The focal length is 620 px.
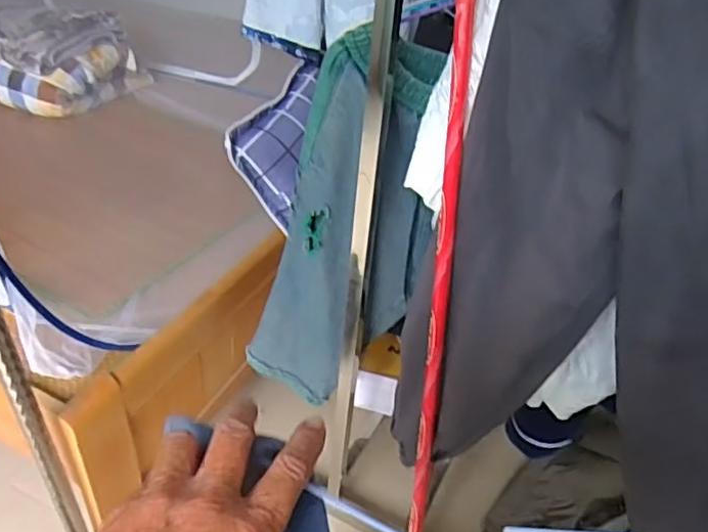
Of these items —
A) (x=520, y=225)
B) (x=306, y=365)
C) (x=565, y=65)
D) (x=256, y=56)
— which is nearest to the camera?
(x=565, y=65)

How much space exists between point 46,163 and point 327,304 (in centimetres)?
93.7

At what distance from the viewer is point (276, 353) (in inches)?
43.18

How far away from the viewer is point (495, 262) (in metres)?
0.717

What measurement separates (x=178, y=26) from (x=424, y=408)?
207.6 centimetres

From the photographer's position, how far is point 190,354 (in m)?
1.131

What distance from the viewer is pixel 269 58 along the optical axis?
1.867 m

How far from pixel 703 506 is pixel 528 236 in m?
0.378

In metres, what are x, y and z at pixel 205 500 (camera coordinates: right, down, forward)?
(-0.061, 0.096, 0.253)

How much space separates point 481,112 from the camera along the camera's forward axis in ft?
2.225

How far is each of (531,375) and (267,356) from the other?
502 millimetres

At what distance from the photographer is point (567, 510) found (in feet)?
4.032

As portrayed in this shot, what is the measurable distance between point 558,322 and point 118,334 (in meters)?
0.704

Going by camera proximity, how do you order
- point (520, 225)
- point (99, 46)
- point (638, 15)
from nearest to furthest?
point (638, 15) → point (520, 225) → point (99, 46)

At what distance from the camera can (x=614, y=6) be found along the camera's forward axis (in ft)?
1.855

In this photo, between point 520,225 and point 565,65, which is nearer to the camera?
point 565,65

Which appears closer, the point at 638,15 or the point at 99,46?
the point at 638,15

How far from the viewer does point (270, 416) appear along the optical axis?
143.3 cm

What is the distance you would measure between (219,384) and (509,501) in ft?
2.182

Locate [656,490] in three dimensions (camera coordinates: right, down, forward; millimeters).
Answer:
(357, 266, 734)

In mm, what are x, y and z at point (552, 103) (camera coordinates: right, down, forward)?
(198, -161, 616)

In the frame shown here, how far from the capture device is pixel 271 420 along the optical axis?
1.433 m

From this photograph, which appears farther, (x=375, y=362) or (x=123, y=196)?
(x=123, y=196)
